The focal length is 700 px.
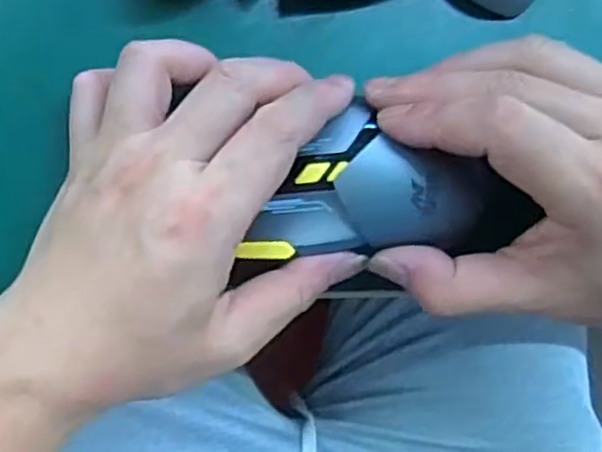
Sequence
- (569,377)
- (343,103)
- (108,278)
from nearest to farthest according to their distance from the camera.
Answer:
(108,278), (343,103), (569,377)

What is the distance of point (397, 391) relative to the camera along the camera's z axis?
435mm

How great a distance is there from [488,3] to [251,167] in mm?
141

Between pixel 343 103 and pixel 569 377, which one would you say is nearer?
pixel 343 103

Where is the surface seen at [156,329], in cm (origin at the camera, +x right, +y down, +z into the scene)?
(-5.0, 3.5, 23.9)

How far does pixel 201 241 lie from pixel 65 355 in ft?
0.20

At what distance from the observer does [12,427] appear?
23.2 cm

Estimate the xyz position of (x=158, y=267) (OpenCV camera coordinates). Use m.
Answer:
(-0.049, 0.014, 0.234)

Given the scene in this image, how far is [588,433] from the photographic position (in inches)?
18.04

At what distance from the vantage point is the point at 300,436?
1.402 feet

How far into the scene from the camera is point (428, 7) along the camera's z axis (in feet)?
1.03

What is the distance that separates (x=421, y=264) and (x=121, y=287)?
0.11m

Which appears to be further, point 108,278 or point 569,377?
point 569,377

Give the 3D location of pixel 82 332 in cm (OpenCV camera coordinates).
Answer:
(-7.5, 3.6, 23.5)

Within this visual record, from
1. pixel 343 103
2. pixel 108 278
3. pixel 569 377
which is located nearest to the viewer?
pixel 108 278

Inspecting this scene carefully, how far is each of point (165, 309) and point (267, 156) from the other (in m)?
0.06

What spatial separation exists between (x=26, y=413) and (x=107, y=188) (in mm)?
81

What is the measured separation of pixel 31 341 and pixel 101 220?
1.87 inches

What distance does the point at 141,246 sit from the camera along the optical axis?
0.23 m

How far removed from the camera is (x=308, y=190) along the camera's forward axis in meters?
0.27

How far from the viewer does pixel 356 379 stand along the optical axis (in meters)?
0.46

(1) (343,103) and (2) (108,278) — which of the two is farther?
(1) (343,103)

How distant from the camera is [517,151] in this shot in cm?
23.4
